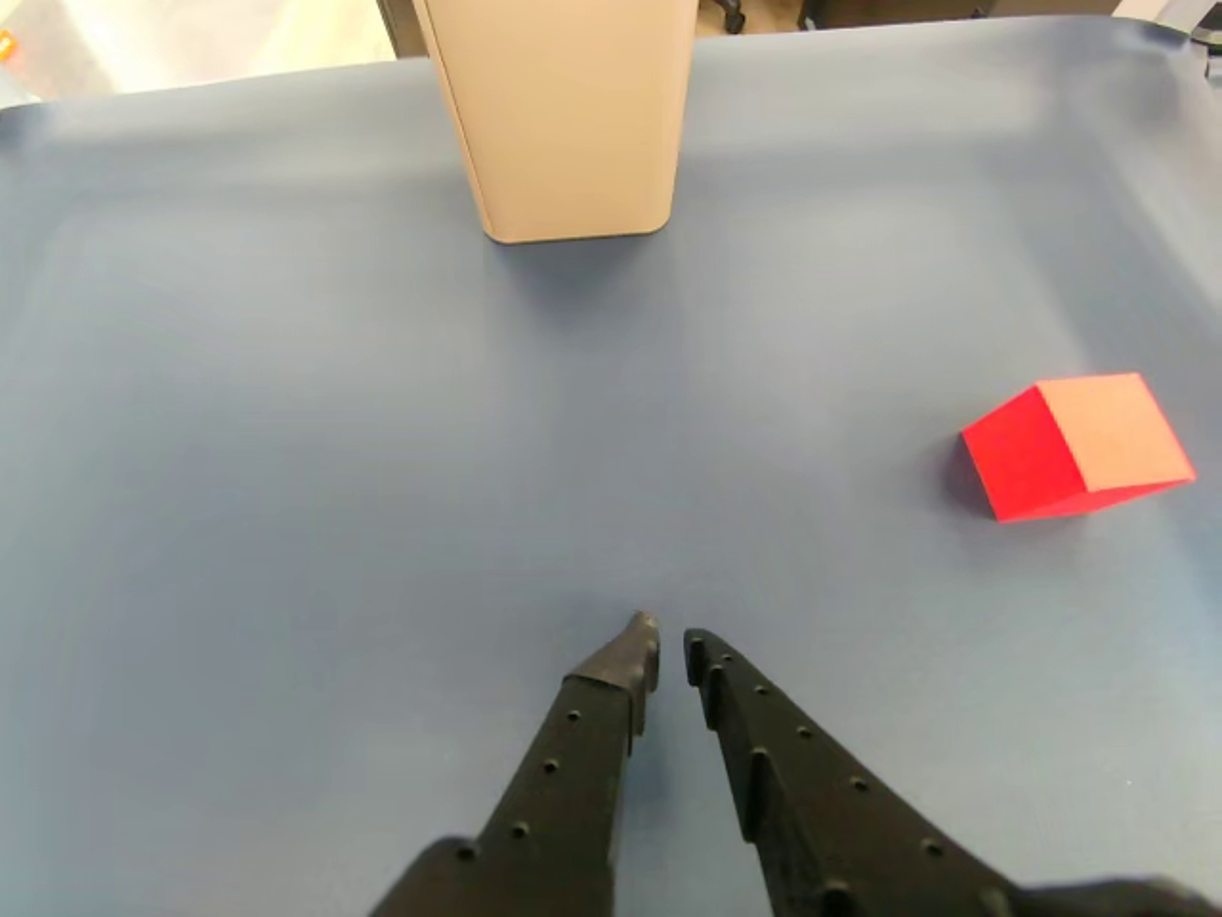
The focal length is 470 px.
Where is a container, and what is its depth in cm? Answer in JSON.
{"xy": [564, 113], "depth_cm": 14.4}
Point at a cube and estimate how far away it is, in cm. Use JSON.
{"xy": [1074, 444], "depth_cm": 11.6}
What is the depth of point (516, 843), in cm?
6.1
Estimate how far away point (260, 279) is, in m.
0.18
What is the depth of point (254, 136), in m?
0.21
